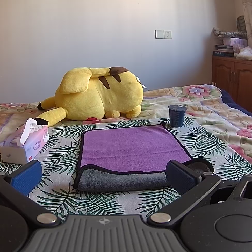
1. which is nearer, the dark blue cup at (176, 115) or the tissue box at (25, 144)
Should be the tissue box.
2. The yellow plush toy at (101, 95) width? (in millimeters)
Looks like 214 mm.
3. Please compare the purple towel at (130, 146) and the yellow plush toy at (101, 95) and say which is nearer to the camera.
Closer: the purple towel
